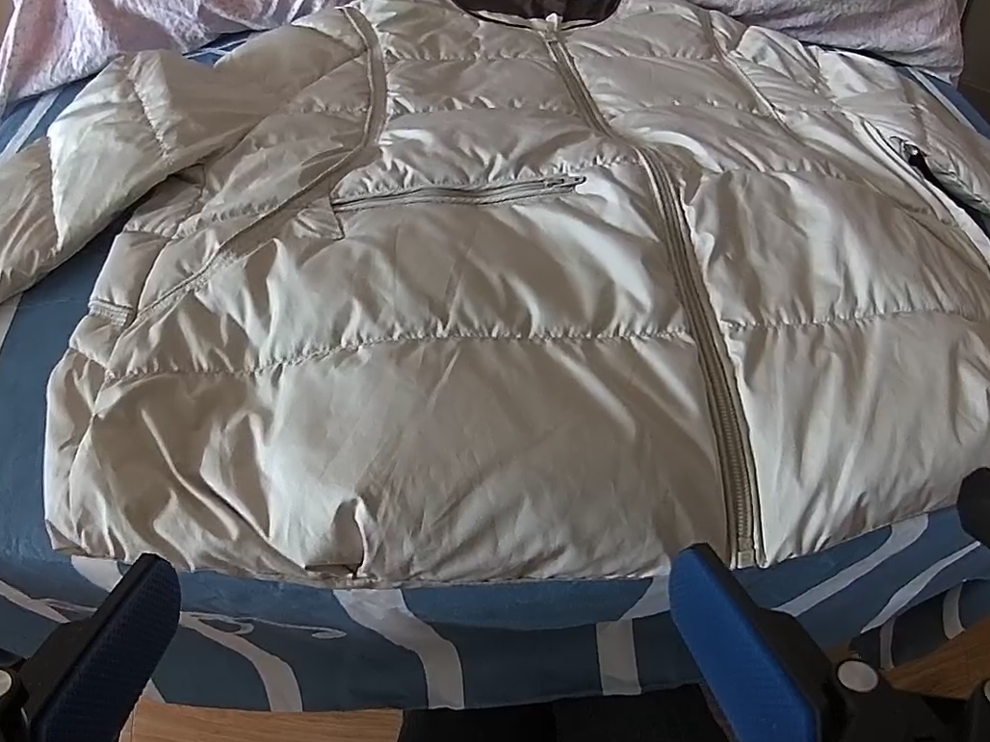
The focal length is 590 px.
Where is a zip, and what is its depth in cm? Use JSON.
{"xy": [511, 191], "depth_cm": 28.2}
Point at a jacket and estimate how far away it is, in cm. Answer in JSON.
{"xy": [453, 295], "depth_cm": 23.5}
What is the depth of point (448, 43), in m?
0.416
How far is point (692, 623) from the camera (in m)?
0.096
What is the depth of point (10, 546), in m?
0.242
